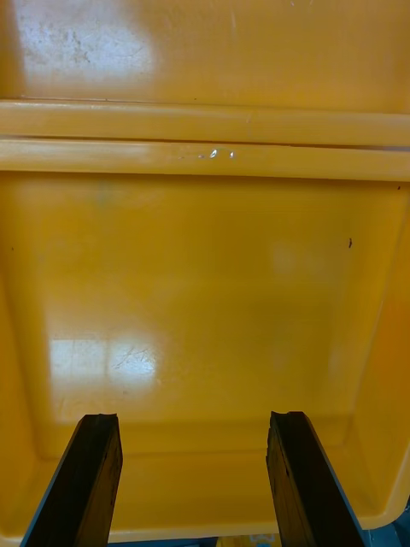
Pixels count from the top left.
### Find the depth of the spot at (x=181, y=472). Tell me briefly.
Roughly 31.2 centimetres.

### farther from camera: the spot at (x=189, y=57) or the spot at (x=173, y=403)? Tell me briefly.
I think the spot at (x=173, y=403).

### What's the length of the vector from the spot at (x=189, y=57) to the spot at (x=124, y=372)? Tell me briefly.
23.7 centimetres

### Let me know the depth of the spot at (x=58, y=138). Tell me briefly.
The camera is 16.4 centimetres from the spot at (x=58, y=138).

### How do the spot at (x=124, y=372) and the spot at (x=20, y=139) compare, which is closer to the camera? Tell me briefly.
The spot at (x=20, y=139), by the look of it.

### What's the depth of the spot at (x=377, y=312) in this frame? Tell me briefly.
Close to 27.9 centimetres.

